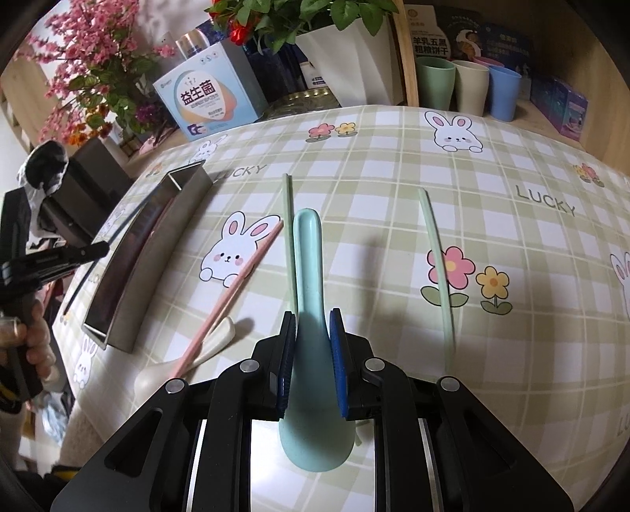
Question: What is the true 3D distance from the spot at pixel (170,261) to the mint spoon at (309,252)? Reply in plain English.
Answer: Straight-line distance, the spot at pixel (170,261) to the mint spoon at (309,252): 8.5 inches.

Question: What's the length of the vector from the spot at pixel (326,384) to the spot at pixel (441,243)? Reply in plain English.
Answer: Straight-line distance, the spot at pixel (326,384) to the spot at pixel (441,243): 5.8 inches.

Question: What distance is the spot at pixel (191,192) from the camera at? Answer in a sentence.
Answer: The depth at the spot at pixel (191,192) is 11.6 inches.

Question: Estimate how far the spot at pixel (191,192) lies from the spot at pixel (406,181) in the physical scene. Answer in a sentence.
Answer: The distance from the spot at pixel (406,181) to the spot at pixel (191,192) is 10.7 inches.

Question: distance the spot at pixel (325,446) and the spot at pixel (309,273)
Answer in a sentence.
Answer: Taking depth into account, the spot at pixel (325,446) and the spot at pixel (309,273) are 3.7 inches apart.

